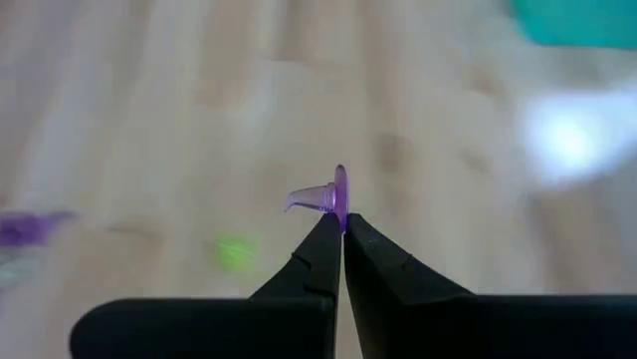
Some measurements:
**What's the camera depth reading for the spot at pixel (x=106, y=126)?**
215 millimetres.

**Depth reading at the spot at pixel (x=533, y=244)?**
217 millimetres.

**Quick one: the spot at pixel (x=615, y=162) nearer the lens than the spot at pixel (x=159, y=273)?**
Nope.

